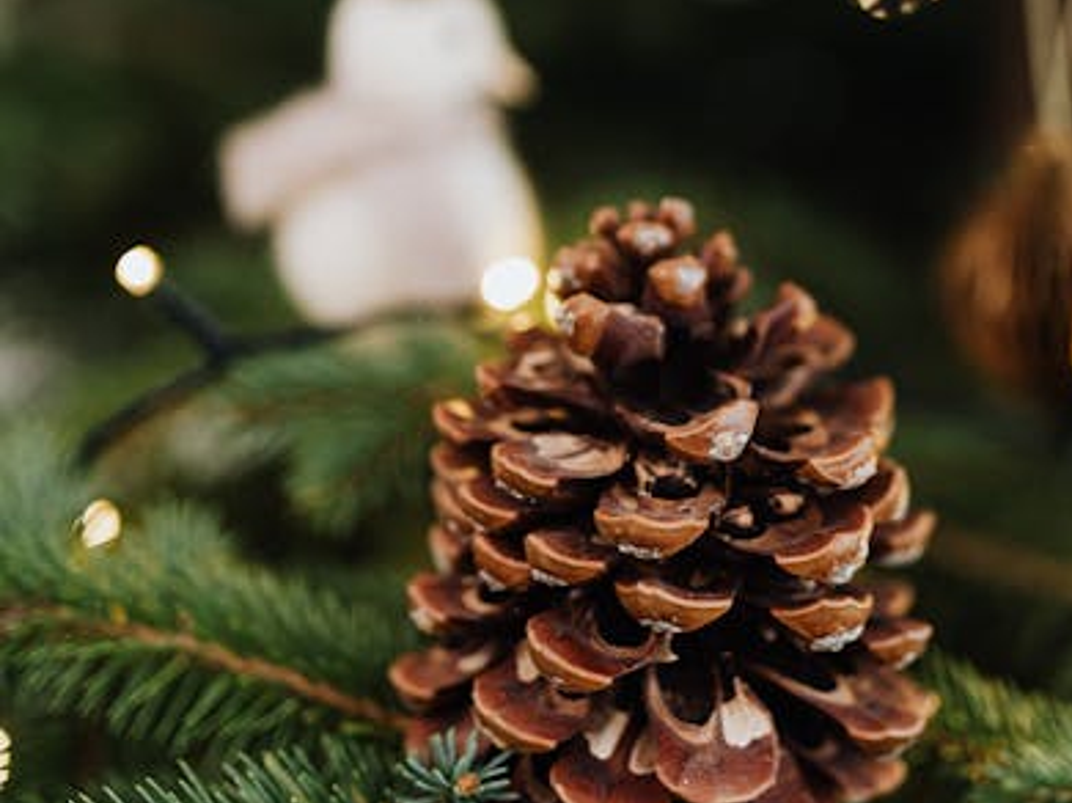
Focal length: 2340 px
Question: Give me the range from the camera to the gold ornament located at (1062, 273).
Answer: Measured from the camera, the gold ornament located at (1062, 273) is 0.412 meters away.

Question: Length of the straight line joining the pine cone located at (669, 565) and the white hanging ornament located at (402, 50)?
Answer: distance from the pine cone located at (669, 565) to the white hanging ornament located at (402, 50) is roughly 0.132 meters

Question: which one is more distant the pine cone located at (669, 565) or the white hanging ornament located at (402, 50)
Answer: Of the pine cone located at (669, 565) and the white hanging ornament located at (402, 50), the more distant from the viewpoint is the white hanging ornament.

